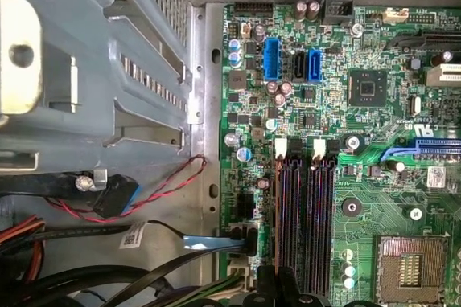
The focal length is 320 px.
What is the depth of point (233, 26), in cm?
18.3
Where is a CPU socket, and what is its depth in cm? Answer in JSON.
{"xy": [409, 268], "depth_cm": 19.4}
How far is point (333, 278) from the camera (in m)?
0.195
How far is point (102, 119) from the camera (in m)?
0.079
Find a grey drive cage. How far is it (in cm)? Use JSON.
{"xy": [92, 63], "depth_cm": 7.5}
